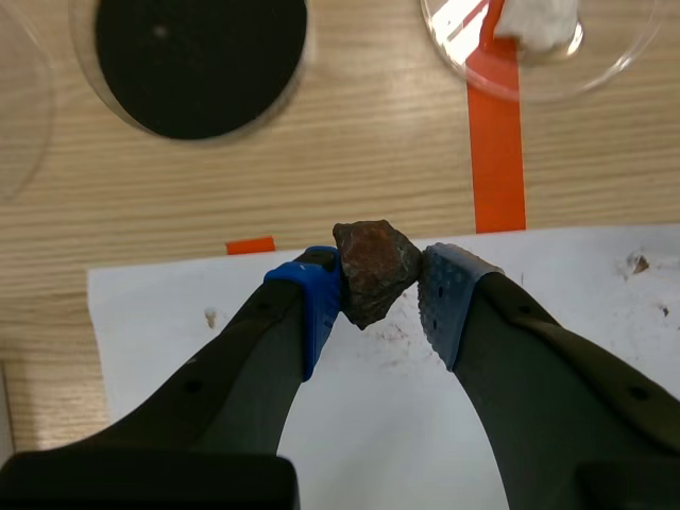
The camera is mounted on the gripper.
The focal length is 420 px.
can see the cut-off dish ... Yes.
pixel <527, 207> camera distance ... 16.9 cm.
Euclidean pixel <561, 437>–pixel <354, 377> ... 10.4 cm.
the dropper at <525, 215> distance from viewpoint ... No dropper in view.
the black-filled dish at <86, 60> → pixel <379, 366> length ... 17.4 cm.
